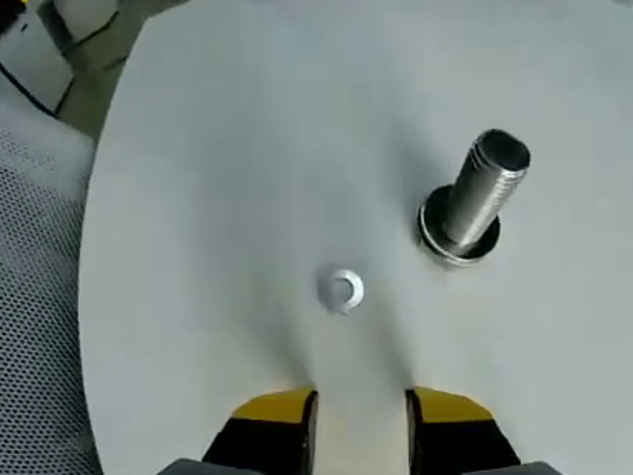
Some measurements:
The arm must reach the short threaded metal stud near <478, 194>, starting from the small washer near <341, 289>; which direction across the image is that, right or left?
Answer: right
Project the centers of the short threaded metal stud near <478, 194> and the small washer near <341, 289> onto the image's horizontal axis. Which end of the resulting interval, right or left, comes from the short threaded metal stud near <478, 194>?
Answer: right
